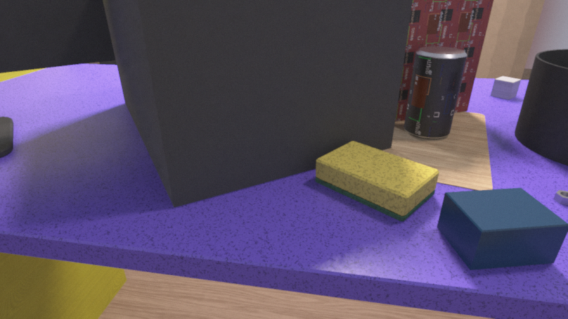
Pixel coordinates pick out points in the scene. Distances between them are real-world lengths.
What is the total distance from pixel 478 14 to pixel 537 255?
0.41m

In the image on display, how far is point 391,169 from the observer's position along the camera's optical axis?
38.2 centimetres

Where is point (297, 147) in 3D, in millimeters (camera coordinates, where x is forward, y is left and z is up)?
(421, -16, 14)

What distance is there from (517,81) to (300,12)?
54.3 centimetres

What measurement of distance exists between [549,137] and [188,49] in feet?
1.50

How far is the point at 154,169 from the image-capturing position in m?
0.45

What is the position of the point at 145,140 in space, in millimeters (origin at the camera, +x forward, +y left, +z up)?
(489, 188, 26)

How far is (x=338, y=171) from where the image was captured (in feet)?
1.27

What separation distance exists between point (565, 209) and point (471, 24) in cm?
32.0

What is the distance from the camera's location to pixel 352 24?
0.39 metres

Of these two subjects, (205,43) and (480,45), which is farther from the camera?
(480,45)

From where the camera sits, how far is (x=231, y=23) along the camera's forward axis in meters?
0.33

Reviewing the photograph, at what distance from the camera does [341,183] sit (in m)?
0.39

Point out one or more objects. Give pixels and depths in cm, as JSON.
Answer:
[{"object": "sponge", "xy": [377, 179], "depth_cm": 36.5}, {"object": "cube", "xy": [505, 87], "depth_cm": 68.9}, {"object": "can", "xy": [434, 91], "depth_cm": 49.1}, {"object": "block", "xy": [501, 228], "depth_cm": 27.8}]

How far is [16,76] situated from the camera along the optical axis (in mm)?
870

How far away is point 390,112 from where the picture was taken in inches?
18.59

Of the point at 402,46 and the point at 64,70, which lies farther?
the point at 64,70

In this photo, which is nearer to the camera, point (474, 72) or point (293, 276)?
point (293, 276)
